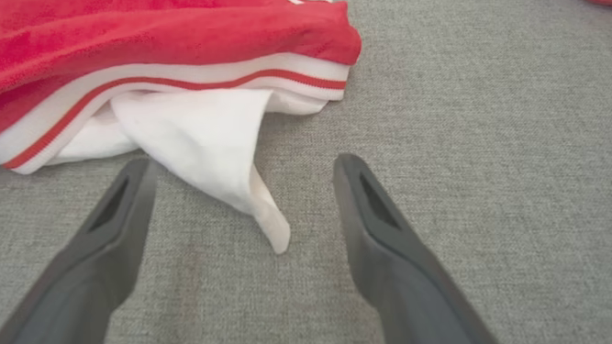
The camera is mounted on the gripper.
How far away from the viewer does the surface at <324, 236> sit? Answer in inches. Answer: Maybe 5.9 inches.
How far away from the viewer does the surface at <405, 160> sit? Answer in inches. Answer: Maybe 6.7 inches.
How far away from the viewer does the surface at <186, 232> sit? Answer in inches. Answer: Maybe 5.9 inches.
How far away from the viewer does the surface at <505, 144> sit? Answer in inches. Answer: Maybe 7.0 inches.
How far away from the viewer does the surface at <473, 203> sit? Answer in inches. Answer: Maybe 6.3 inches.
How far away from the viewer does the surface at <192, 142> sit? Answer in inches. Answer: Maybe 5.8 inches.
